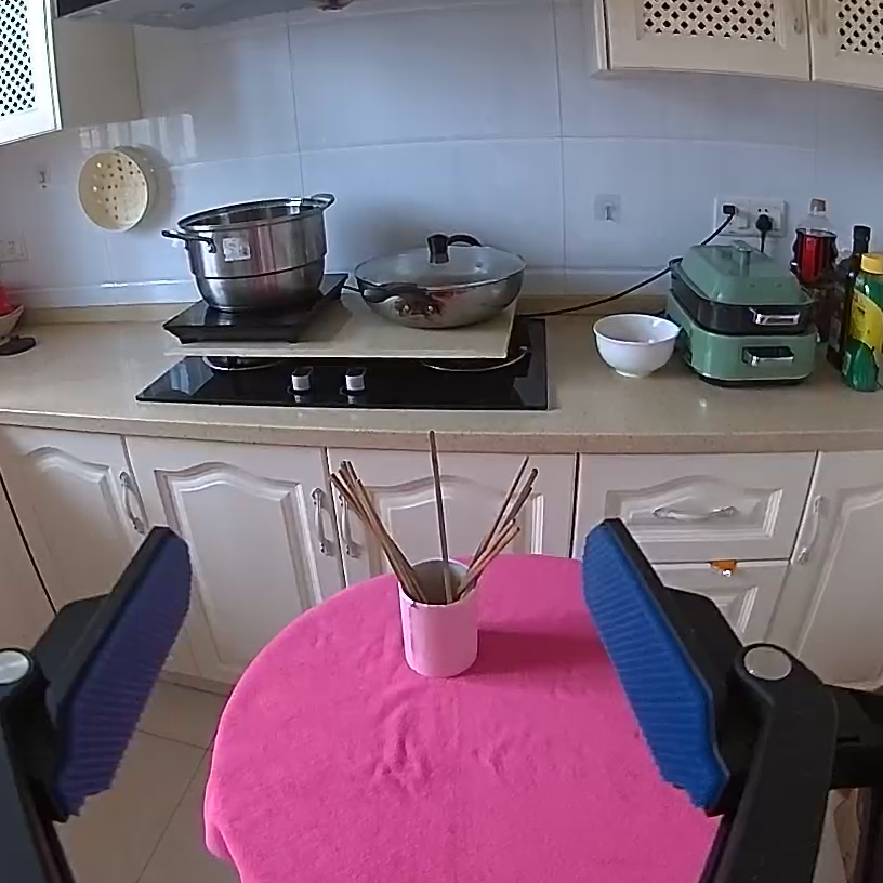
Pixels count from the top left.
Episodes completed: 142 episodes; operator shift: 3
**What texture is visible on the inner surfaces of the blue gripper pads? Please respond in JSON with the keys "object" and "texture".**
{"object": "blue gripper pads", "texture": "ridged"}

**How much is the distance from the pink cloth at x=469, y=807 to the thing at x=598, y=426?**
62.7 cm

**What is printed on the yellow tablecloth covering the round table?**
The cloth covering the round table is pink rather than yellow, and it appears plain.

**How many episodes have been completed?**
A total of 142 episodes have been completed.

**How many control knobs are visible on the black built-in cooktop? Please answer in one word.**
Two

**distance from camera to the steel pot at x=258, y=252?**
121.2 cm

